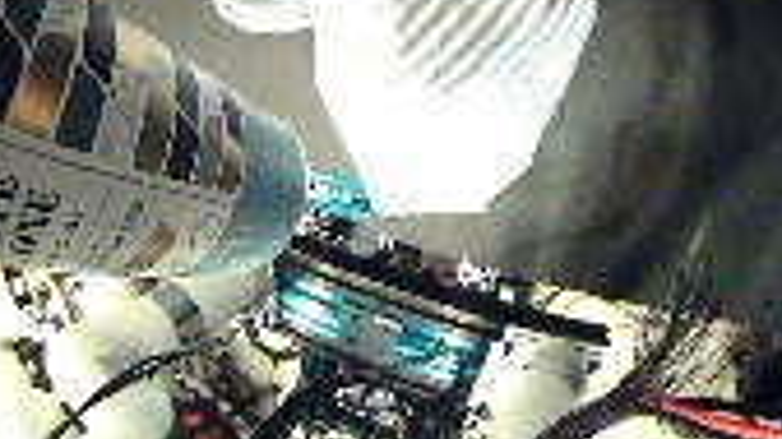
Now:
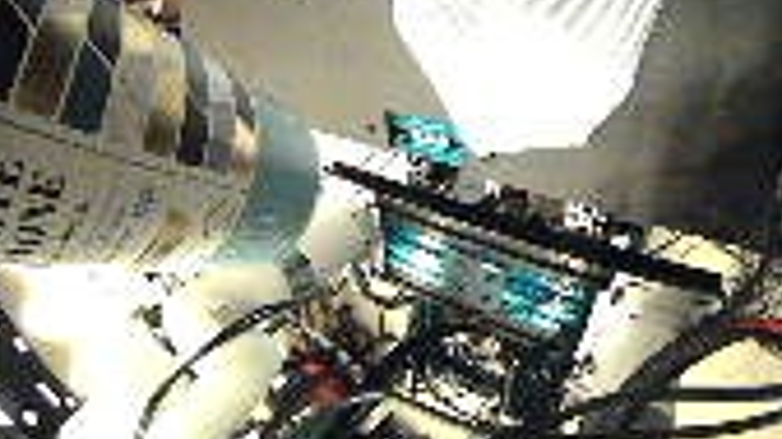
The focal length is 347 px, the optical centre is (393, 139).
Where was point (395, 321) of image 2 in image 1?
[285, 372]
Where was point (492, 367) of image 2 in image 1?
[386, 418]
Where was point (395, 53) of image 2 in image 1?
[310, 107]
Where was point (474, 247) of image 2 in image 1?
[367, 299]
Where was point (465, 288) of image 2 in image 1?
[357, 341]
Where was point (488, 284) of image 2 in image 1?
[381, 337]
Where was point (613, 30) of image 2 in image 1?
[521, 113]
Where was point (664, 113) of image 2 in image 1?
[557, 186]
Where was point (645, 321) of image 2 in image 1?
[537, 370]
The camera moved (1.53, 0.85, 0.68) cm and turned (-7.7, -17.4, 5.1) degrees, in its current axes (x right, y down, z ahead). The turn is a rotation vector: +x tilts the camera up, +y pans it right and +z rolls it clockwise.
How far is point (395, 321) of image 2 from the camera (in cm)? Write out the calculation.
Match in image 1: (285, 372)
Lens distortion: too large to triangulate
Depth ≈ 214.6 cm
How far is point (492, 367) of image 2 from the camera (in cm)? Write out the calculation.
Match in image 1: (386, 418)
Lens distortion: too large to triangulate
Depth ≈ 68.6 cm
